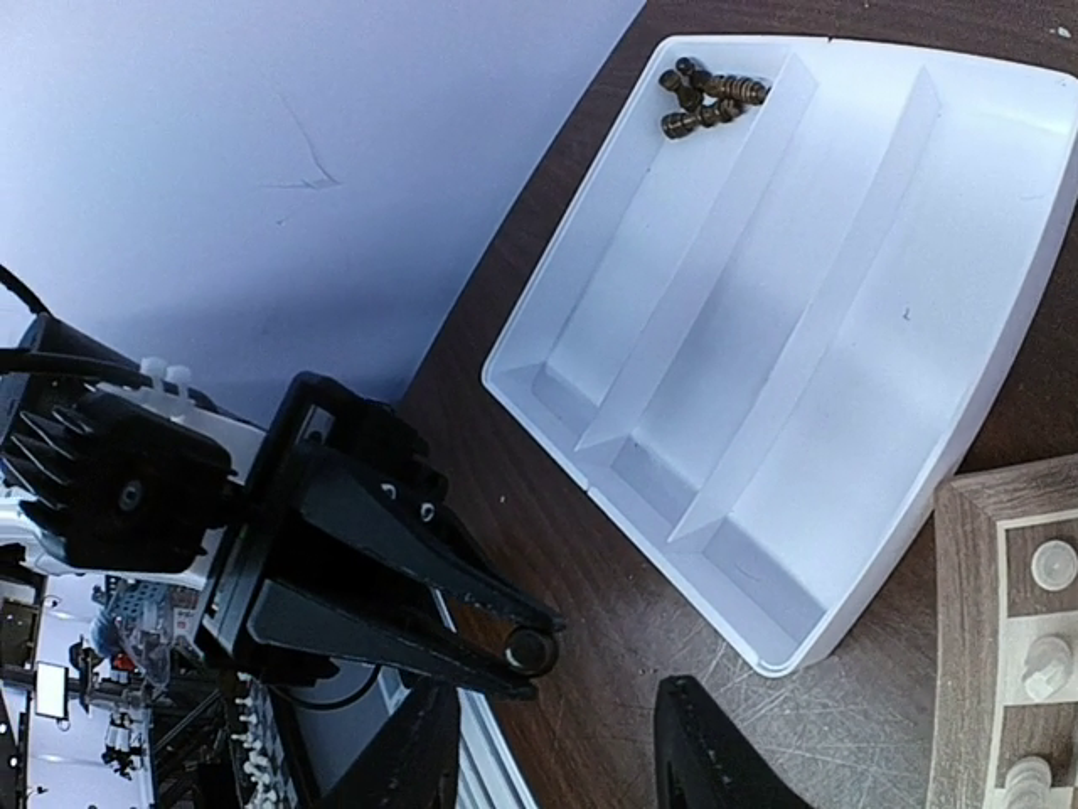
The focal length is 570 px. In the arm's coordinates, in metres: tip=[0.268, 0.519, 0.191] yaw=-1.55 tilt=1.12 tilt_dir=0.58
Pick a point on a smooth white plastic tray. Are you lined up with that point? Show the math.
Smooth white plastic tray: pixel (758, 344)
Going straight down, the gripper lands at: (865, 651)
Error right in the image ≈ -0.024 m
Error up in the image ≈ 0.153 m
Image right, in the arm's axes = (cos(yaw), sin(yaw)) = (cos(-1.55), sin(-1.55)) = (0.021, -1.000)
Image up, in the arm's axes = (-sin(yaw), cos(yaw)) = (1.000, 0.021)
Move = error right × image right + error up × image up = -0.024 × (0.021, -1.000) + 0.153 × (1.000, 0.021) = (0.152, 0.027) m
Target = tip + move = (0.268, 0.519) + (0.152, 0.027) = (0.420, 0.546) m
Length of the move = √(0.152² + 0.027²) = 0.154 m
Lined up (within 0.02 m)? 0.154 ≥ 0.02, so no
